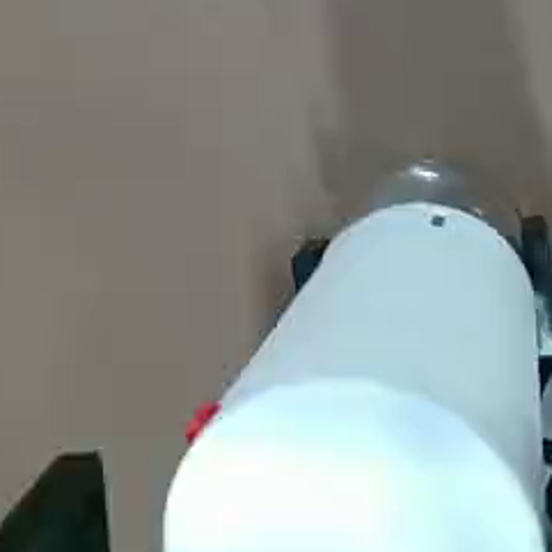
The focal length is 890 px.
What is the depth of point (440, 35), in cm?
29.6
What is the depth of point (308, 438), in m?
0.123
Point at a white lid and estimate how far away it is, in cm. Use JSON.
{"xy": [351, 543], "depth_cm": 12.4}
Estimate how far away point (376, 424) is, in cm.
12.2
